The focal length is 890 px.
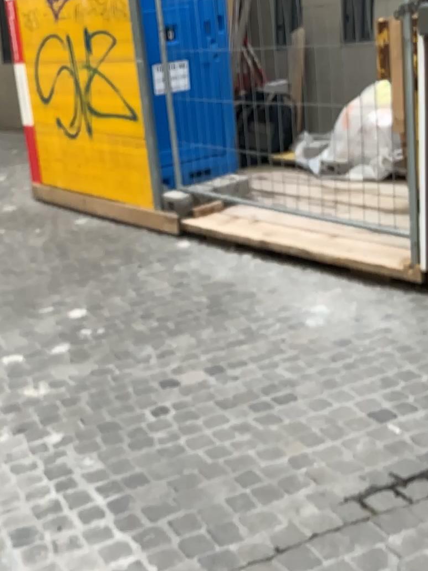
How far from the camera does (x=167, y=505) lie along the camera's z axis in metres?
2.78

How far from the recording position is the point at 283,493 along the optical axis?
2.79 meters

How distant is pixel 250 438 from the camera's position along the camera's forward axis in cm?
314

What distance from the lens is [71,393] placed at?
3651mm

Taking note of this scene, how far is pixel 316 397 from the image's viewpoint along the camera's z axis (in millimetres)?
3400

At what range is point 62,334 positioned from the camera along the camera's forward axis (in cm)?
430

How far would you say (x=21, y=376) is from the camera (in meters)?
3.87

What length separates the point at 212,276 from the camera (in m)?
4.92

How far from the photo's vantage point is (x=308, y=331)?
4053 millimetres
